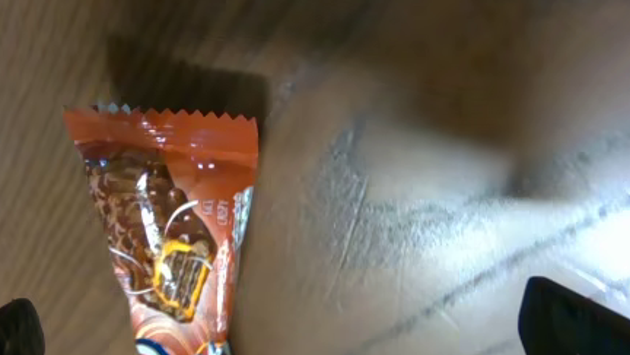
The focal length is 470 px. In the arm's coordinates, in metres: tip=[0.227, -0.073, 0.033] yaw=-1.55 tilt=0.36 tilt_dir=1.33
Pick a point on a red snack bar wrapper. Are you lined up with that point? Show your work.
Red snack bar wrapper: at (171, 159)
Spot straight below the gripper: (325, 224)
Gap right in the image ≈ -0.037 m
Gap up in the image ≈ 0.023 m
Image right, in the arm's axes = (cos(yaw), sin(yaw)) = (cos(-1.55), sin(-1.55)) = (0.021, -1.000)
Image up, in the arm's axes = (-sin(yaw), cos(yaw)) = (1.000, 0.021)
Move = gap right × image right + gap up × image up = -0.037 × (0.021, -1.000) + 0.023 × (1.000, 0.021) = (0.022, 0.037) m
New position = tip + move = (0.227, -0.073) + (0.022, 0.037) = (0.249, -0.036) m
Distance to move = √(0.022² + 0.037²) = 0.043 m
Lined up (within 0.02 m)? 0.043 ≥ 0.02, so no
